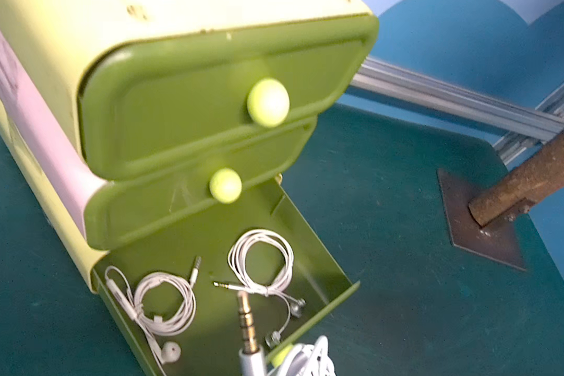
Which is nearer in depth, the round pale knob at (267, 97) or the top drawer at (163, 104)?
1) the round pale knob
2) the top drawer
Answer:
2
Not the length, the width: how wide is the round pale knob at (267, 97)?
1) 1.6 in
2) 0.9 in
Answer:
2
